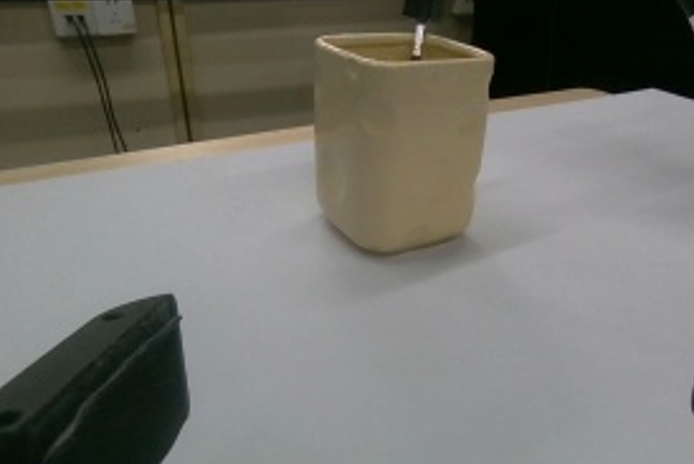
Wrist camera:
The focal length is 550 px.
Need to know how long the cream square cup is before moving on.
Roughly 0.134 meters
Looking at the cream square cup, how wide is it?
Roughly 0.096 meters
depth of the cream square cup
Roughly 0.271 meters
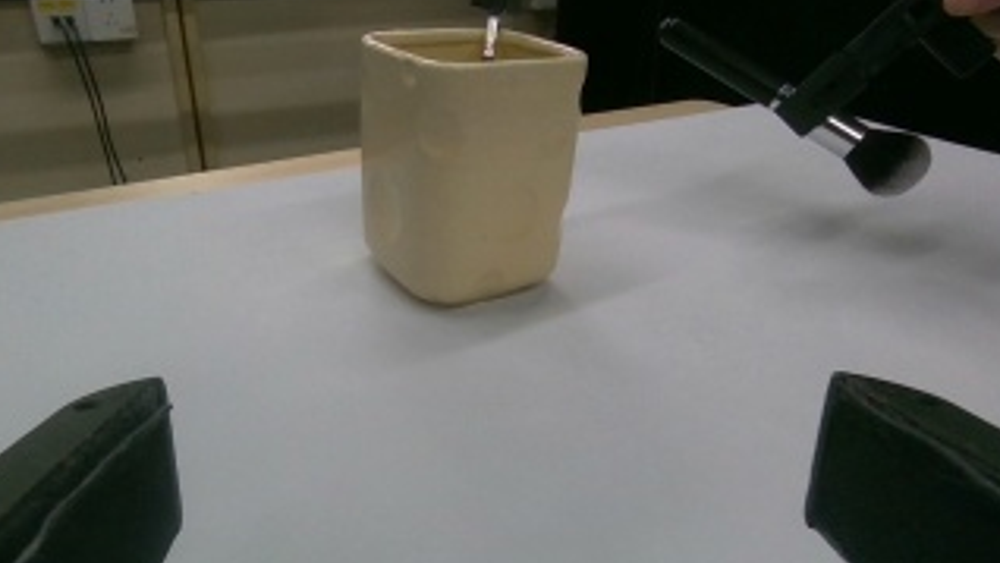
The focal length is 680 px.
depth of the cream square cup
Roughly 0.268 meters
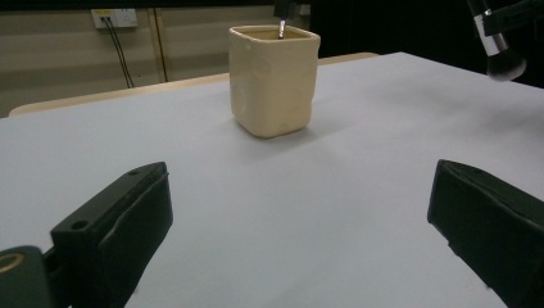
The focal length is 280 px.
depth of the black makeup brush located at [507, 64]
Roughly 0.316 meters
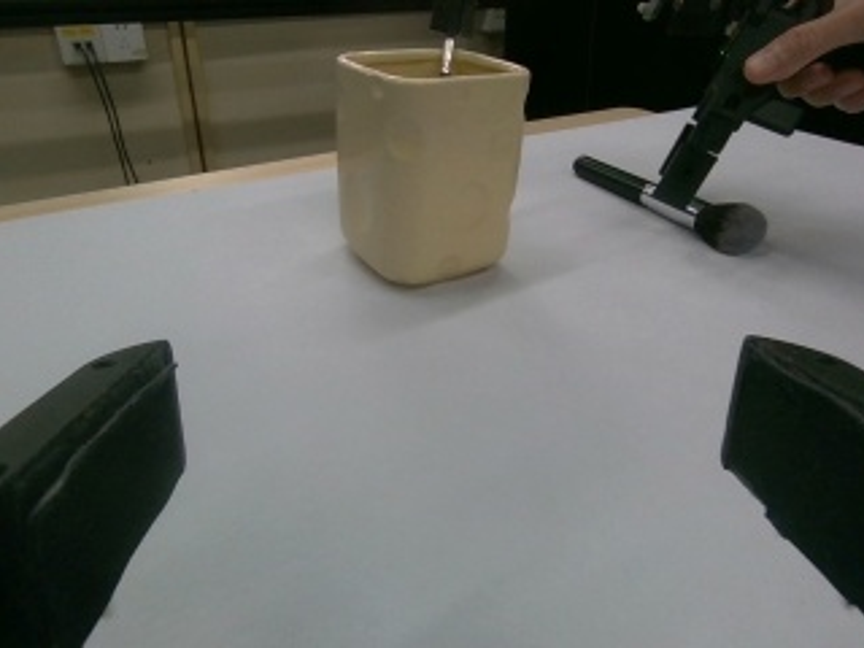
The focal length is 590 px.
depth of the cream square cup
Roughly 0.268 meters
